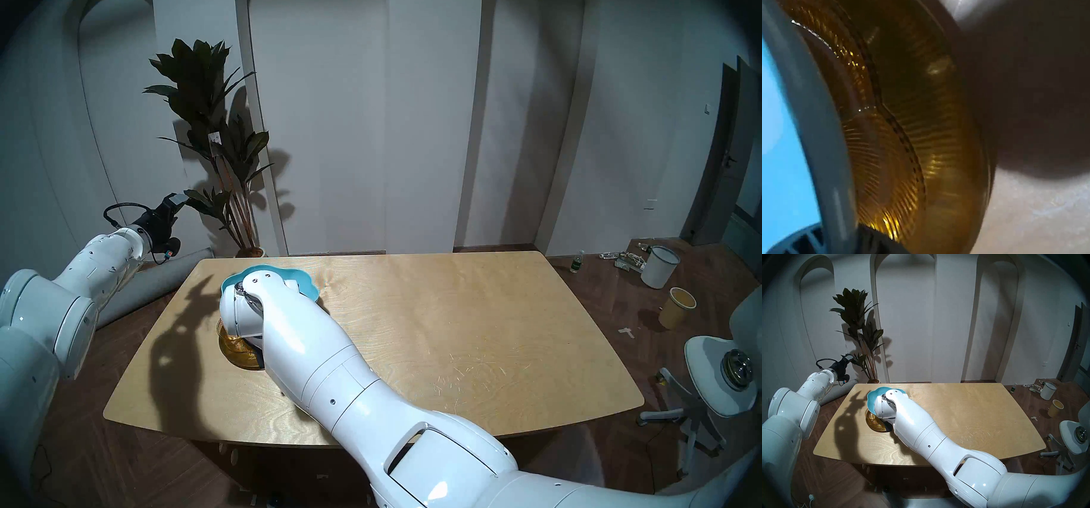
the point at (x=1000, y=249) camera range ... 16cm
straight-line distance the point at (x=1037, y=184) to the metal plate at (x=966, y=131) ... 4cm
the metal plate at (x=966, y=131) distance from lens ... 13cm
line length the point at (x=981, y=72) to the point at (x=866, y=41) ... 5cm
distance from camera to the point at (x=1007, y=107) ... 14cm
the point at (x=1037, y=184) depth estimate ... 15cm
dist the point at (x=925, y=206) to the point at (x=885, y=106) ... 5cm
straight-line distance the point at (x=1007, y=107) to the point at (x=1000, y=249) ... 7cm
